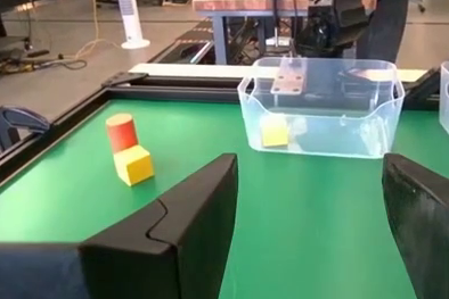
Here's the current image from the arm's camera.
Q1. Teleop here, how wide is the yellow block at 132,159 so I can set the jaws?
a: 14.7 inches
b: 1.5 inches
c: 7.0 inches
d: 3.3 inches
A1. b: 1.5 inches

